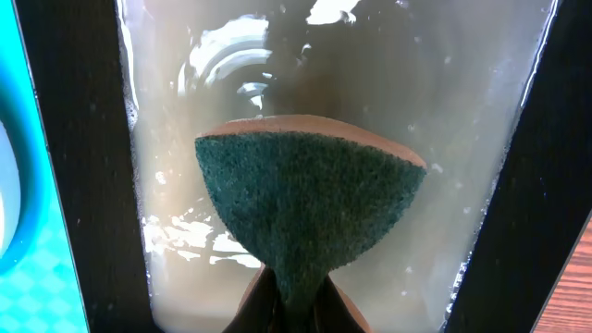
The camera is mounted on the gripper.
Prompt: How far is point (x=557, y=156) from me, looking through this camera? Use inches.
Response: Its depth is about 4.4in.

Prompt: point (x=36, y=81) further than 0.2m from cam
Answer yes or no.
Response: No

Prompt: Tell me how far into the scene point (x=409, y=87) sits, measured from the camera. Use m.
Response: About 0.128m.

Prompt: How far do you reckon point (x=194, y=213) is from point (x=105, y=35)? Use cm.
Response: 8.6cm or so.

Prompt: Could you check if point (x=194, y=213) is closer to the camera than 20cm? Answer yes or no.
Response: Yes

